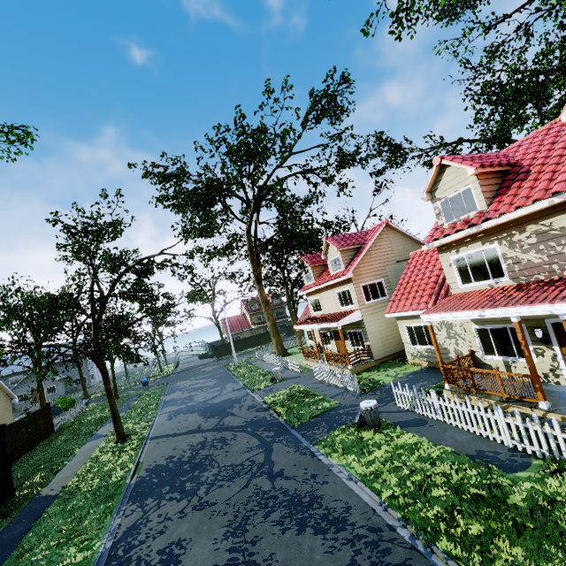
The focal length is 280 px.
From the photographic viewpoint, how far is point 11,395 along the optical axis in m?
25.0

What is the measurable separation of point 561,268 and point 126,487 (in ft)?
57.0

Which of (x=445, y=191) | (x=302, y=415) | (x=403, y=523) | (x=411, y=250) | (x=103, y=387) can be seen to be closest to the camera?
(x=403, y=523)

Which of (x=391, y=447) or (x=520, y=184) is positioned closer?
(x=391, y=447)

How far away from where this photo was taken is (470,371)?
1033 cm

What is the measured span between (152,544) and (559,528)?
9353mm

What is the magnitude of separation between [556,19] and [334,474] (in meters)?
26.4

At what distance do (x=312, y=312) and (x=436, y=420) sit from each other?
16.4 metres

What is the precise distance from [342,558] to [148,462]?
10823 millimetres

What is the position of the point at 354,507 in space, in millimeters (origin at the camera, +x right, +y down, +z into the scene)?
(1813, 5709, 7207)

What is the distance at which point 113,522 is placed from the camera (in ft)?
30.3

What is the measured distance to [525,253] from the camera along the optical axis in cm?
954

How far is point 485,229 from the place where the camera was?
1052 centimetres

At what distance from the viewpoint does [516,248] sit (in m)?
9.77

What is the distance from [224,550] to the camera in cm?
686

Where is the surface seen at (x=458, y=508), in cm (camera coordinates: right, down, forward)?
(386, 497, 623)

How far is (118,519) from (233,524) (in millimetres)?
4567

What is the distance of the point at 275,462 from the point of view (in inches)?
407

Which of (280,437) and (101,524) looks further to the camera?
(280,437)

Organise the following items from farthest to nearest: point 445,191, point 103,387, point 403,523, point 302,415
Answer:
point 103,387, point 302,415, point 445,191, point 403,523

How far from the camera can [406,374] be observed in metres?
15.5

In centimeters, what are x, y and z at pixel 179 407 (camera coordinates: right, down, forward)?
(-805, 971, 2212)

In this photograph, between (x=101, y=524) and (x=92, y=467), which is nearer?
(x=101, y=524)
